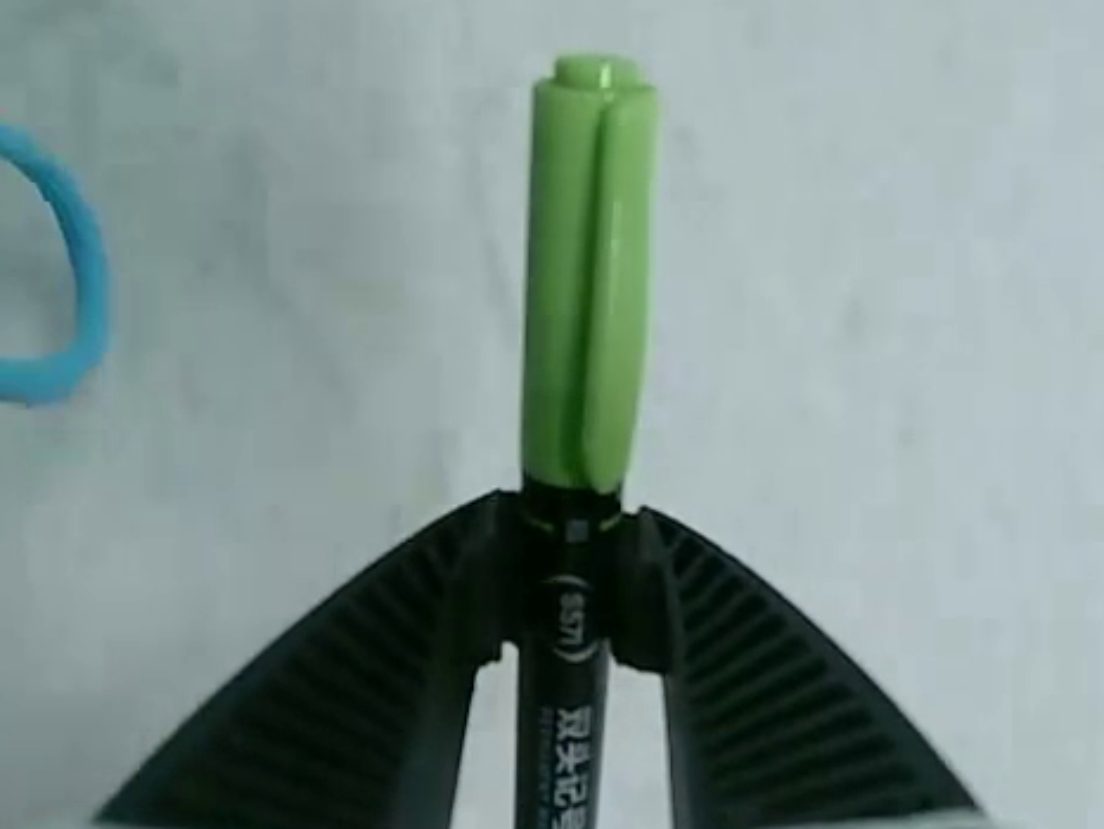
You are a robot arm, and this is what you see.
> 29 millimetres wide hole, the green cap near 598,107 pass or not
Yes
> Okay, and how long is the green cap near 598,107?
Roughly 4.9 centimetres
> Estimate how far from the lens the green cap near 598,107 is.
Roughly 11.2 centimetres
